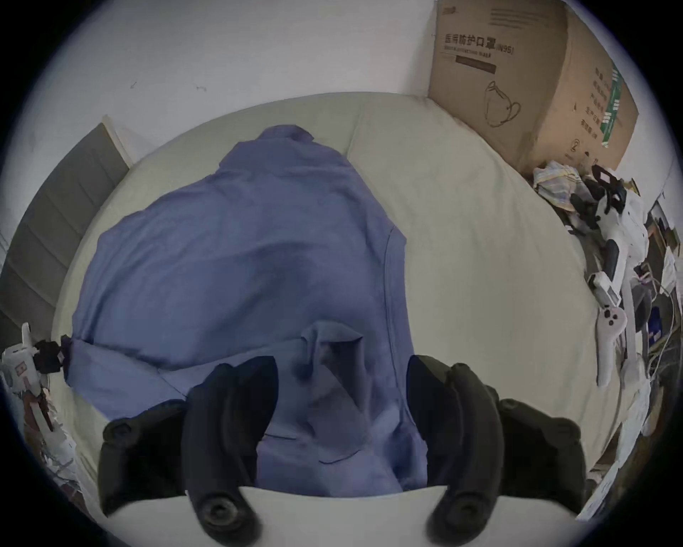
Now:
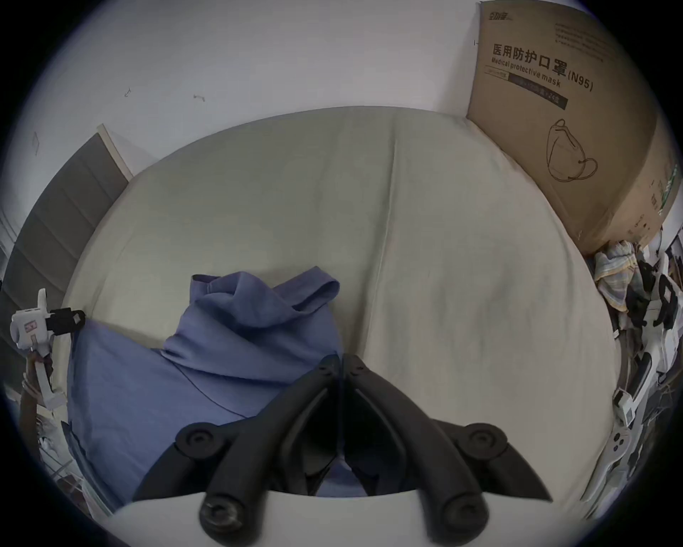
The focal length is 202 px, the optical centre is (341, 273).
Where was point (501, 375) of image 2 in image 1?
[437, 209]
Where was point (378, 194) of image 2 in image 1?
[346, 136]
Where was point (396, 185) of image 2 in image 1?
[359, 131]
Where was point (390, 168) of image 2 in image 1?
[355, 124]
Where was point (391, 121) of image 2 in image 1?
[360, 100]
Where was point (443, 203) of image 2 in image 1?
[391, 138]
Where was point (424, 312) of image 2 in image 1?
[375, 178]
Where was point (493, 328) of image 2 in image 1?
[426, 187]
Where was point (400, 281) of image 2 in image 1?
[359, 167]
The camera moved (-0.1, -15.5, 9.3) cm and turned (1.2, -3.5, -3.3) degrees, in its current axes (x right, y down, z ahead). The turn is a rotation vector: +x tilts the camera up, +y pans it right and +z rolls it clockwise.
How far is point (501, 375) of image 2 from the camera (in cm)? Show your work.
Same point in image 1: (437, 209)
Lens distortion: too large to triangulate
Estimated depth ≈ 12.5 cm
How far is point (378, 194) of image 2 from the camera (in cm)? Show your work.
Same point in image 1: (346, 136)
Lens distortion: too large to triangulate
Estimated depth ≈ 23.9 cm
